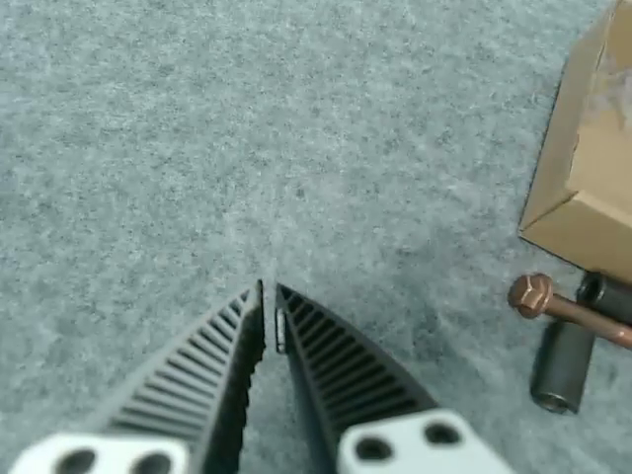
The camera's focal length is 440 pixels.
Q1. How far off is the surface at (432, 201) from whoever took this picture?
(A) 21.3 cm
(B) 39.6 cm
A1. A

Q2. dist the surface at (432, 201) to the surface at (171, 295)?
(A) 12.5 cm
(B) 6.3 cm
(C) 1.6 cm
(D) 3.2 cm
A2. A

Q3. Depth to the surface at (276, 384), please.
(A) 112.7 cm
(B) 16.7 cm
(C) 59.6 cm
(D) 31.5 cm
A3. B

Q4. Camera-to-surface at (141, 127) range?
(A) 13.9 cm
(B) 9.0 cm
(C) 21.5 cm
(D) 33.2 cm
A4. C

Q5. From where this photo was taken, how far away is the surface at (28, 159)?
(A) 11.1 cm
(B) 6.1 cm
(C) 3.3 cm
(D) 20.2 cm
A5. D

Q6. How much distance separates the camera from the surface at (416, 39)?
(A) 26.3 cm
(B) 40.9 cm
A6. A

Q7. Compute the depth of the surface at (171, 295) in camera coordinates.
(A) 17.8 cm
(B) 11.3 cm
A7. A

